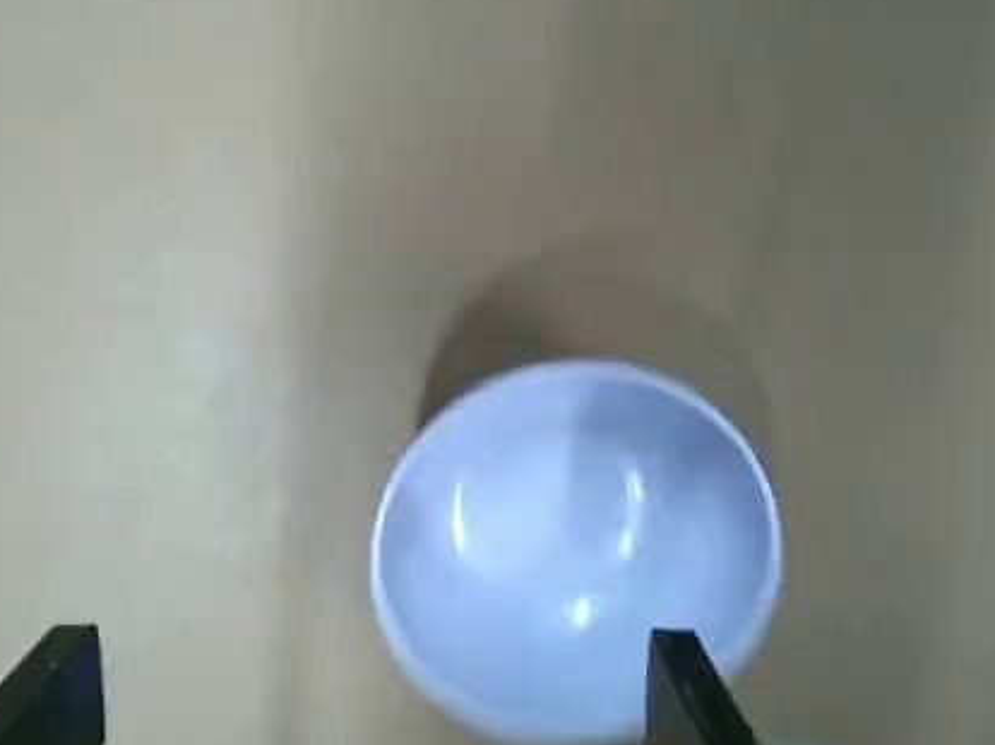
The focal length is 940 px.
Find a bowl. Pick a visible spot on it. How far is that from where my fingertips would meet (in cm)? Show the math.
Where the fingertips would meet: pixel (380, 645), depth ≈ 15.6 cm
Bowl: pixel (578, 510), depth ≈ 35.3 cm
Forward = object depth − fingertip depth = 35.3 − 15.6 = 19.7 cm
Right of the fingertips ≈ 6.4 cm
Down from the fingertips ≈ 1.3 cm
Total distance = √(forward² + right² + down²) = √(19.7² + 6.4² + 1.3²) = 20.8 cm
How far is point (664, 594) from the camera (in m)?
0.343
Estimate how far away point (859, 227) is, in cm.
33.6
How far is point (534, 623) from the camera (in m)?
0.354
